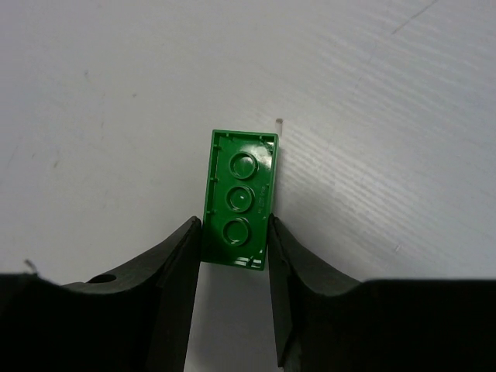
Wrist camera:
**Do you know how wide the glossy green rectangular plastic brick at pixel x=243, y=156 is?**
about 1.2 inches

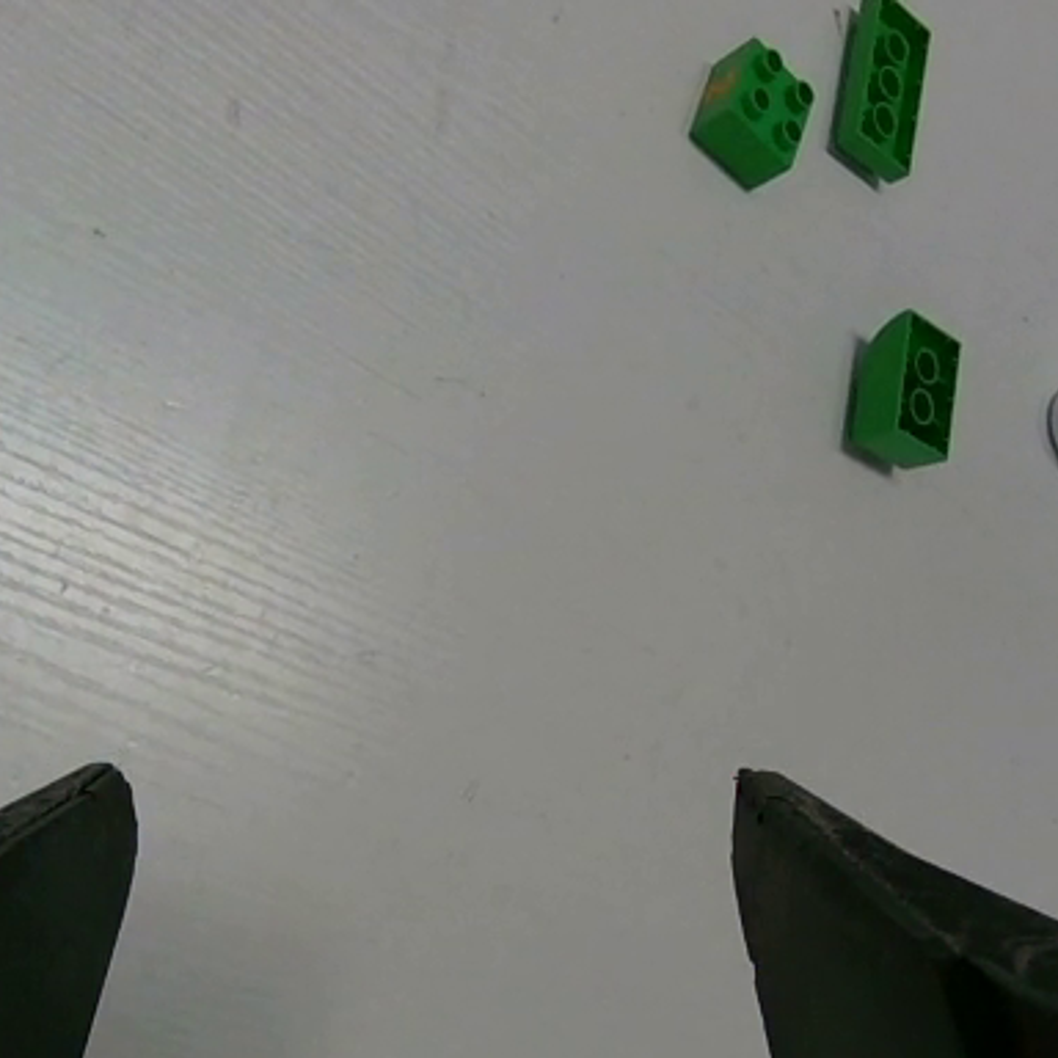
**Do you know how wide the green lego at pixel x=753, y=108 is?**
about 1.6 inches

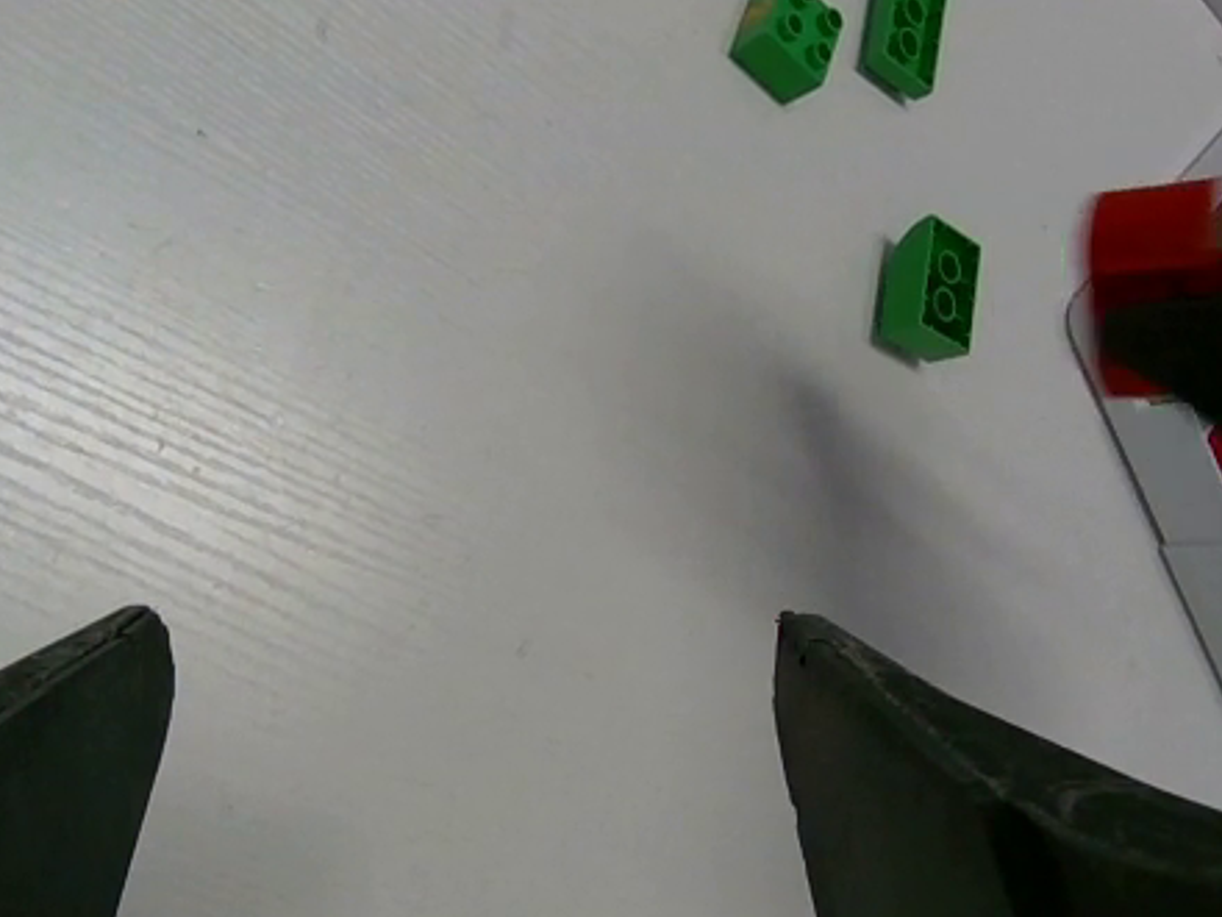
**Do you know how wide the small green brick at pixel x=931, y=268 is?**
about 1.6 inches

